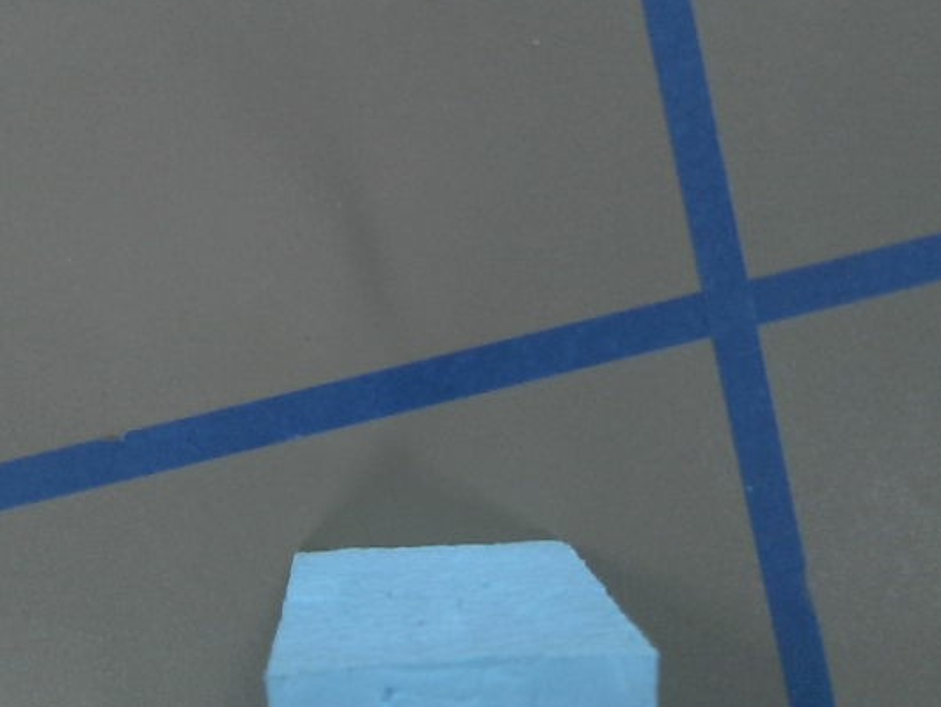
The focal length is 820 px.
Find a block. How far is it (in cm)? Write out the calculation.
Position in the image: (439, 651)
Endpoints: (272, 650), (654, 650)
Size in the image = 654 - 272 = 382 px
Physical size: about 5.6 cm
Depth = focal length * physical size / size in the image = 820 * 5.6 / 382 = 12.0 cm
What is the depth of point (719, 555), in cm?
17.9
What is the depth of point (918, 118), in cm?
17.4
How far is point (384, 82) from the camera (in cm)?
17.0
